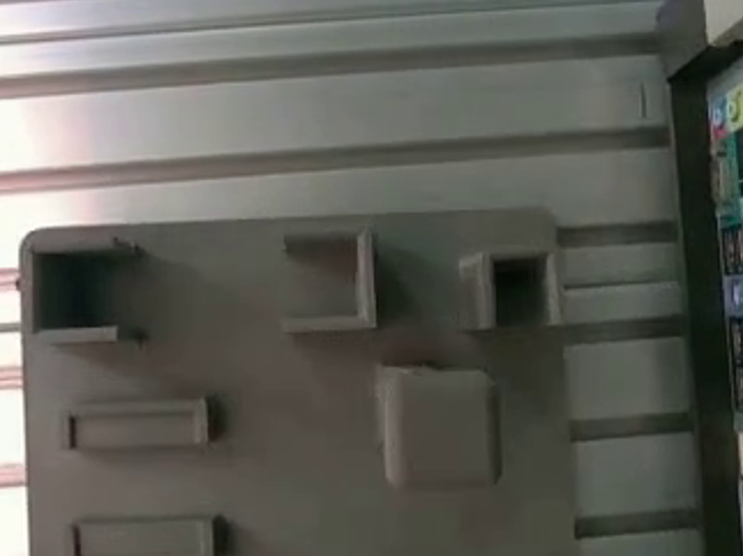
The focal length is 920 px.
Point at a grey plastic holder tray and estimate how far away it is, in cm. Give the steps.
Position in the image: (294, 418)
Endpoints: (29, 490), (571, 466)
Span in pixels = √((571 − 29)² + (490 − 466)²) = 543 px
Physical span ≈ 21.6 cm
Distance from the camera = focal length × physical span ÷ span in pixels = 920 × 21.6 ÷ 543 = 36.6 cm
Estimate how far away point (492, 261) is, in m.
0.334
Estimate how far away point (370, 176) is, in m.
0.375
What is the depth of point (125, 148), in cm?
37.4
